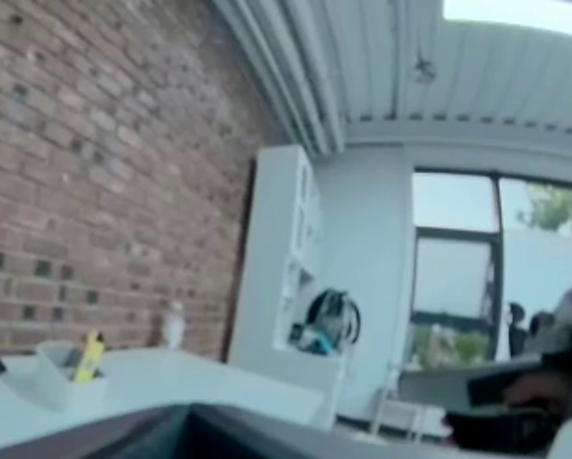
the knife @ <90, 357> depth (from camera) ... 0.37 meters
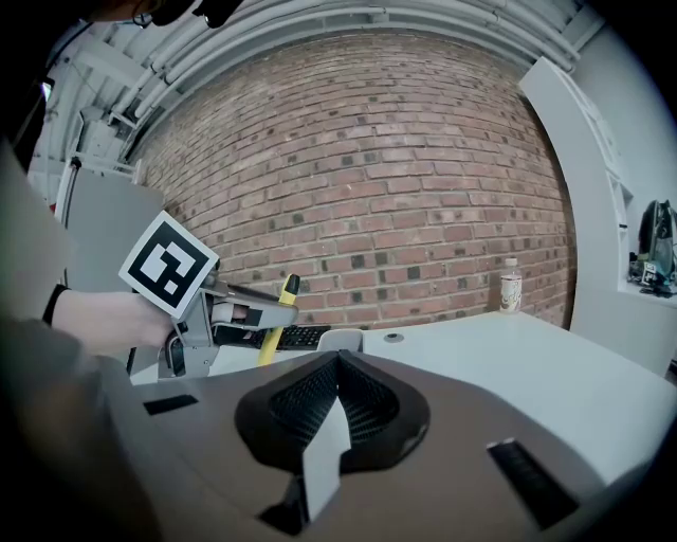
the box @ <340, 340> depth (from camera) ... 0.33 meters
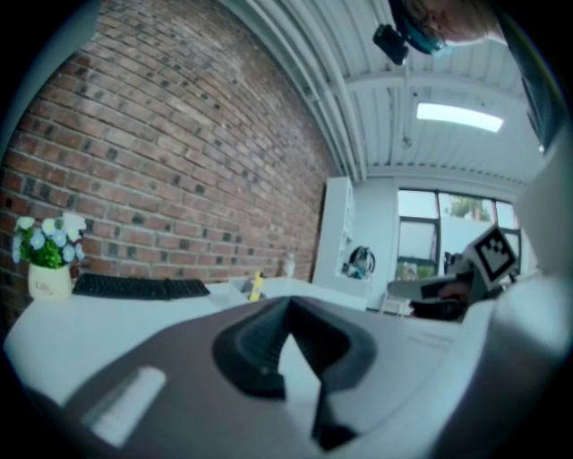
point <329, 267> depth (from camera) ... 1.38 meters
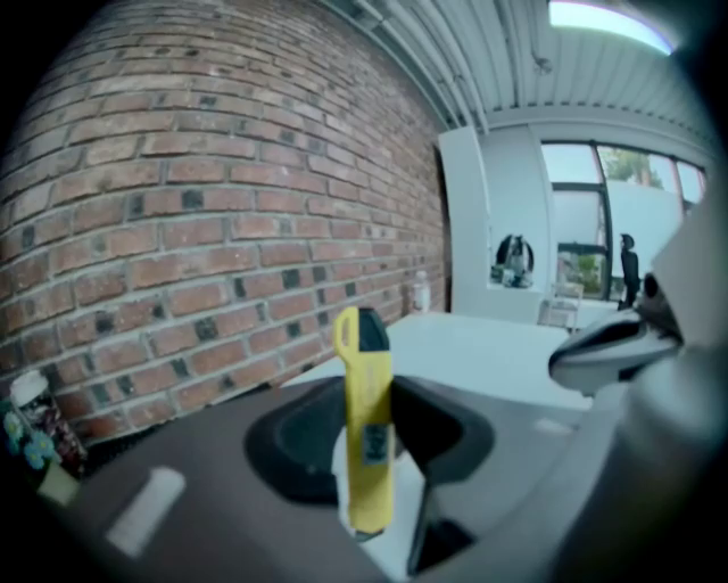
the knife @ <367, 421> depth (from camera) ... 0.09 meters
